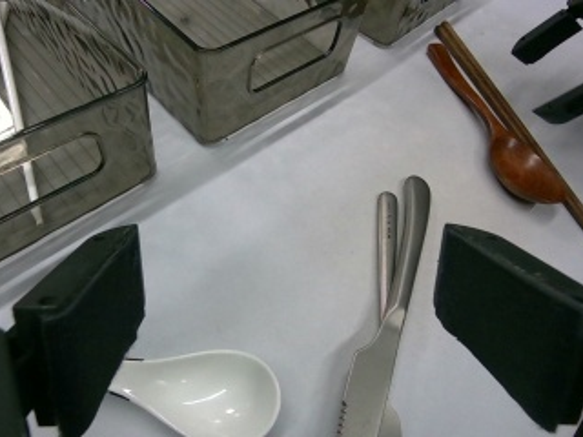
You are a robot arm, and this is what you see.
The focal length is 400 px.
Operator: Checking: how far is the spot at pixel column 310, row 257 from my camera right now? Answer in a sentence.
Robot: I'd estimate 24 cm.
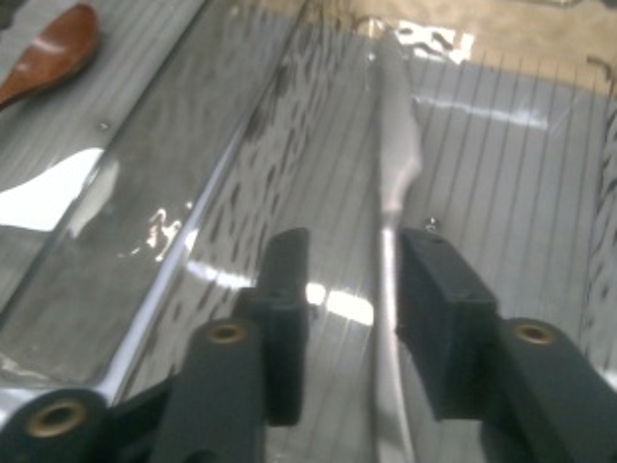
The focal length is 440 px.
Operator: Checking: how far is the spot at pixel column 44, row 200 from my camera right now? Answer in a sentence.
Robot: I'd estimate 22 cm.
